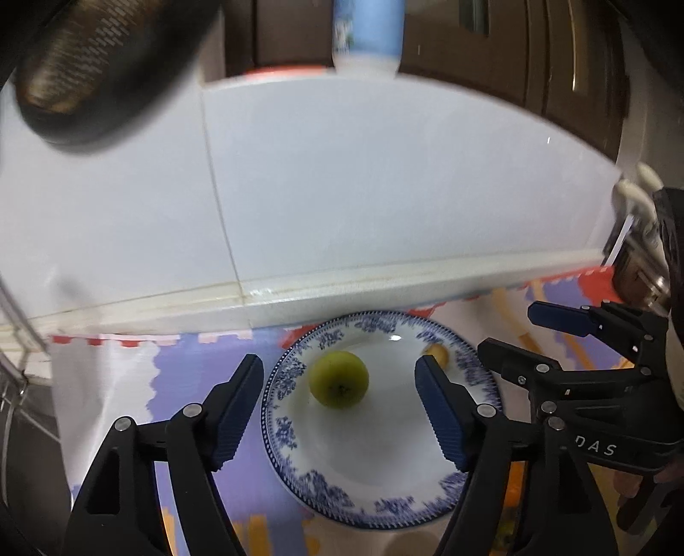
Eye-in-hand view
Reading the objects left to right like words in a sentence, does the small yellow fruit at pixel (443, 354) come before or after the small green fruit at pixel (338, 379)? after
If you widened the canvas to add room next to the small green fruit at pixel (338, 379) on the side away from the small yellow fruit at pixel (443, 354), which edge would you extend, left or right? left
